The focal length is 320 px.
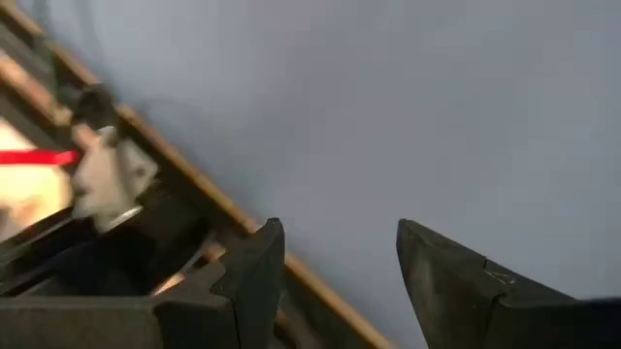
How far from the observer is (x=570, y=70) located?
169 millimetres

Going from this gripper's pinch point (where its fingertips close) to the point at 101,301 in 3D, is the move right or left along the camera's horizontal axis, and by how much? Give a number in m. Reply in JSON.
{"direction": "left", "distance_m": 0.034}

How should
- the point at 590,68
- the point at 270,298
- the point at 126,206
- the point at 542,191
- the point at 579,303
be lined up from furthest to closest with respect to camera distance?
the point at 126,206 > the point at 542,191 > the point at 590,68 > the point at 270,298 > the point at 579,303

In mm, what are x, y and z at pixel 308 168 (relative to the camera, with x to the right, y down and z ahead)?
(-4, -7, 226)

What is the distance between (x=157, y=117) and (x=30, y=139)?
0.364 feet

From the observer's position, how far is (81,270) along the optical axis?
14.1 centimetres

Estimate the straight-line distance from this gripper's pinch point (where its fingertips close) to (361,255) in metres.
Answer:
0.14

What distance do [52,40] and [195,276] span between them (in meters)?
0.27

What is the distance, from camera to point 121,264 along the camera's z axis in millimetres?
180

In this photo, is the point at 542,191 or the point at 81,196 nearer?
the point at 542,191

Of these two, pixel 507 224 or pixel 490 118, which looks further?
pixel 507 224

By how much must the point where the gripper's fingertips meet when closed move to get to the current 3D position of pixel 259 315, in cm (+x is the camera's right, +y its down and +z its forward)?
(-2.3, 1.4, -3.4)

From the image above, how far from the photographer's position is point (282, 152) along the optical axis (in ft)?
0.74

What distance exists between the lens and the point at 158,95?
0.763 feet

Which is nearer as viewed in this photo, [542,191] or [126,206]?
[542,191]

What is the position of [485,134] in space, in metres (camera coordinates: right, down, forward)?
(0.105, -0.026, 0.190)

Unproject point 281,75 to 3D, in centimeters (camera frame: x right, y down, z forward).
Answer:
(-2.1, -6.7, 20.7)

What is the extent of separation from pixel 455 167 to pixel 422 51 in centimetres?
7.5

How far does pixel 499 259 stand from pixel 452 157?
0.271 ft

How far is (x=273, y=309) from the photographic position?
0.290ft

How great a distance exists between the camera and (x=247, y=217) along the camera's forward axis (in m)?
0.25

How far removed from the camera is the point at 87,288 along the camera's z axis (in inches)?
5.59

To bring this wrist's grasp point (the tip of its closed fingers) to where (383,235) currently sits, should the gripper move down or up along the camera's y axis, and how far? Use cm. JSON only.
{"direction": "down", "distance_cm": 2.4}

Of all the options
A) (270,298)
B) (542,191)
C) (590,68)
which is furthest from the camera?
(542,191)

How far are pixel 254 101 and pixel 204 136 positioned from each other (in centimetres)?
5.1

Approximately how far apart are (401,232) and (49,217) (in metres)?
0.19

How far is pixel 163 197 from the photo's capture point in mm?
225
